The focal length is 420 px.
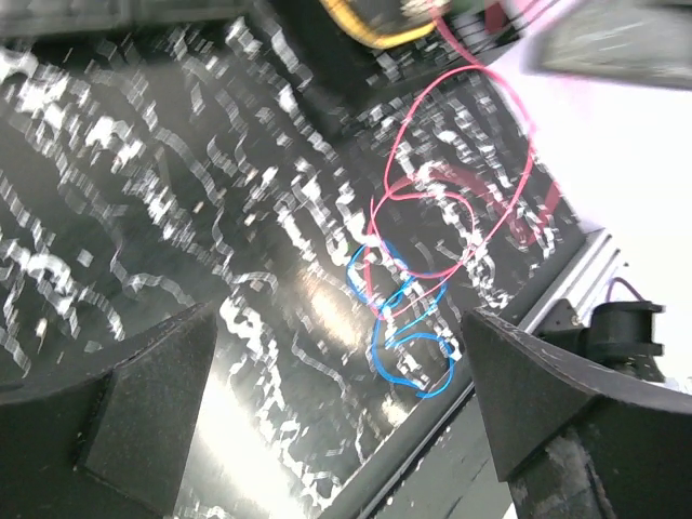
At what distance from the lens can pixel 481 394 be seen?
0.424ft

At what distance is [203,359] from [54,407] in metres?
0.069

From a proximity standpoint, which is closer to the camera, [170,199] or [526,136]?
[170,199]

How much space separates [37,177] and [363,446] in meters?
0.366

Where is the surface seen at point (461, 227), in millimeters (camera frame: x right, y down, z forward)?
(149, -47, 555)

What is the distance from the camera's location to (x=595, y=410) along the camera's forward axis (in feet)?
0.234

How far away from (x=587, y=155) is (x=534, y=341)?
72.0 cm

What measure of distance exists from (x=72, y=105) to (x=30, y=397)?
14.90 inches

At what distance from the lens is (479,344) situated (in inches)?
5.19

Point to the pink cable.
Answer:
(468, 204)

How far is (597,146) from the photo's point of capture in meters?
0.684

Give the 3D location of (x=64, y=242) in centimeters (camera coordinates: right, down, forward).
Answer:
(-22.2, -1.6, 32.7)

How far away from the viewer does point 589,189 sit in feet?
2.382

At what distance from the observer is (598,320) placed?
475mm

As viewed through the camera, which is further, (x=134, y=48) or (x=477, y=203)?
(x=477, y=203)

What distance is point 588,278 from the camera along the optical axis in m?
0.668

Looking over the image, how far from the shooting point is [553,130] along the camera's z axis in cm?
71.8

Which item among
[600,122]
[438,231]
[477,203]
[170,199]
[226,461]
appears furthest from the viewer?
[600,122]
